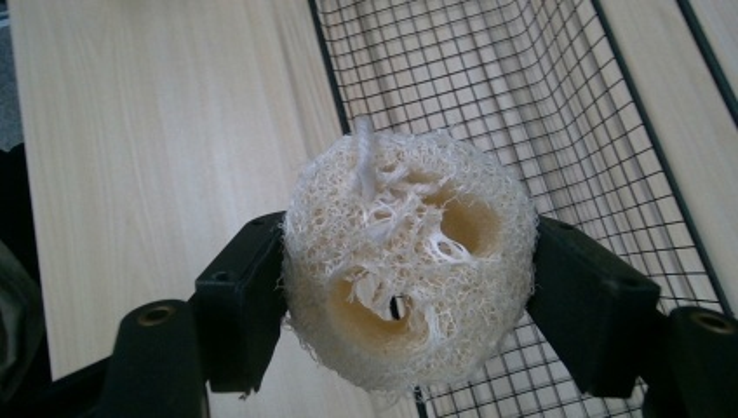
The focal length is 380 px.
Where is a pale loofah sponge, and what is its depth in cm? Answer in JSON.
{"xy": [411, 216], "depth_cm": 7.1}
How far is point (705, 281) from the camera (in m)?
0.241
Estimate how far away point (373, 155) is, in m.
0.070
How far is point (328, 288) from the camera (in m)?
0.072
